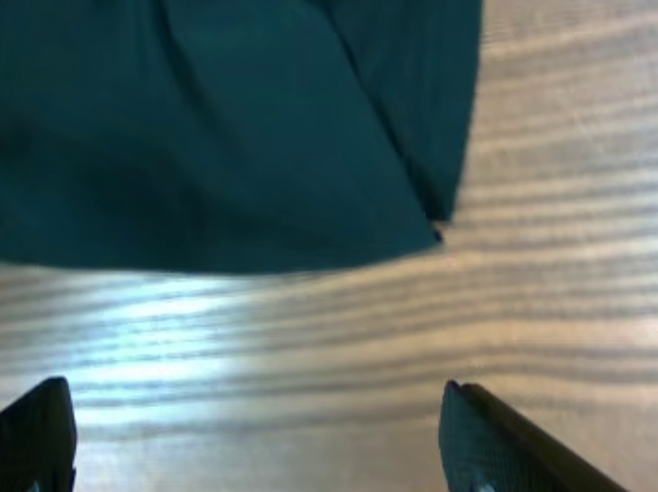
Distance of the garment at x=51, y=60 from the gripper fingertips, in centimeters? around 16.7 cm
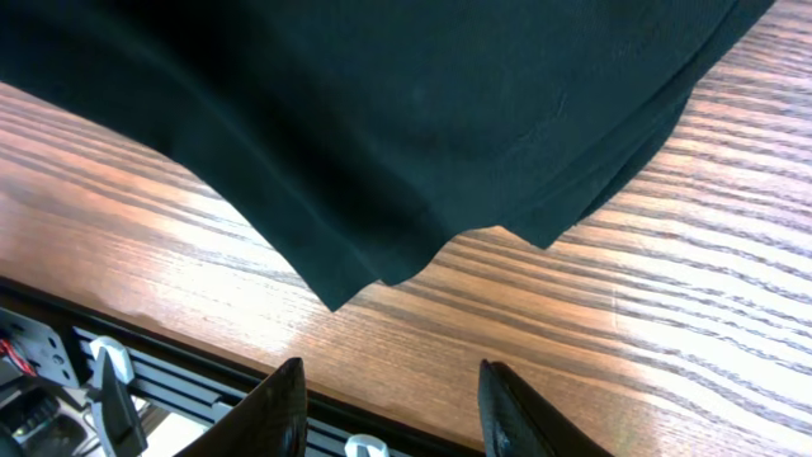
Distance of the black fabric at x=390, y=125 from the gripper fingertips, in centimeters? around 10.8 cm
